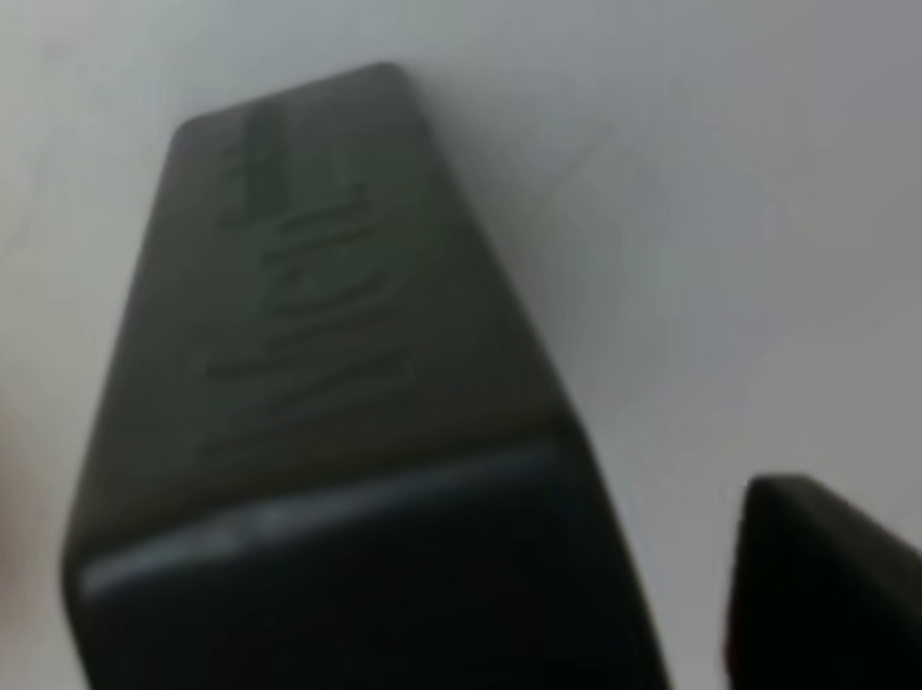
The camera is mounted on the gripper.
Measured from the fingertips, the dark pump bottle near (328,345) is 35 mm away.
